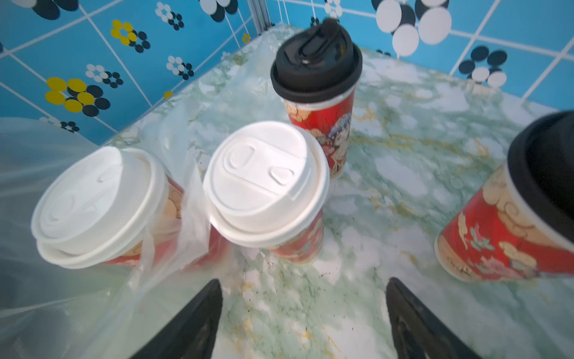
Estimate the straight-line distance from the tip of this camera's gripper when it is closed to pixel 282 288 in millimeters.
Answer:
179

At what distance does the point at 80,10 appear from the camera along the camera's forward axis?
38.6 cm

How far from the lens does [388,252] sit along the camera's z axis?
0.833ft

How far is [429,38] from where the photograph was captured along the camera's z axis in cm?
38.6

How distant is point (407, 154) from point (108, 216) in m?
0.359

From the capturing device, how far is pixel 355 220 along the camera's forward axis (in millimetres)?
281

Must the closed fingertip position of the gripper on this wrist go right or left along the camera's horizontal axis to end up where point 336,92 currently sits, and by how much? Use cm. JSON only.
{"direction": "right", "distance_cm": 3.3}

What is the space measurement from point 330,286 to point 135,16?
0.634 meters

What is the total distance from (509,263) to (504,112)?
304 millimetres

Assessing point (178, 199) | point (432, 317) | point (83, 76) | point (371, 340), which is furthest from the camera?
point (83, 76)

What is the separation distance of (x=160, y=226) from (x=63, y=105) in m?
0.512

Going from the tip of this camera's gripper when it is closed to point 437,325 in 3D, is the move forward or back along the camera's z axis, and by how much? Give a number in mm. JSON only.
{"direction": "back", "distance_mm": 27}

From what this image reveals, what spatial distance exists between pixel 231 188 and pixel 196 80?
523 millimetres

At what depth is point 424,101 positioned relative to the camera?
1.219ft

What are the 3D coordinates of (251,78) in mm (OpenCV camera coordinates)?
(-114, -223, 493)

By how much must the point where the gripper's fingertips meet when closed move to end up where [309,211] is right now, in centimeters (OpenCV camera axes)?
(0.6, -3.1, 2.4)

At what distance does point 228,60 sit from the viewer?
55.6 cm

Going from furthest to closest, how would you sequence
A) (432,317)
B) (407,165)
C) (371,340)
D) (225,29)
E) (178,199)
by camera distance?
(225,29)
(407,165)
(371,340)
(178,199)
(432,317)

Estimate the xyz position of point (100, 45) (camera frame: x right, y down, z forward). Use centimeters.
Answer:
(-42.1, -25.8, 42.4)

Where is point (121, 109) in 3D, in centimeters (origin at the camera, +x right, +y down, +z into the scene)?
(-44.2, -15.6, 50.0)

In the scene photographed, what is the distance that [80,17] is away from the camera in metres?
0.389

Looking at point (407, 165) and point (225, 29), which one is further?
point (225, 29)

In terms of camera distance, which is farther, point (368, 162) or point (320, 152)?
point (368, 162)

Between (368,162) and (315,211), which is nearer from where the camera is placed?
(315,211)

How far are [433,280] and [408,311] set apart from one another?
205 mm

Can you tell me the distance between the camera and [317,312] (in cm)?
23.4

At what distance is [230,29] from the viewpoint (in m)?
0.592
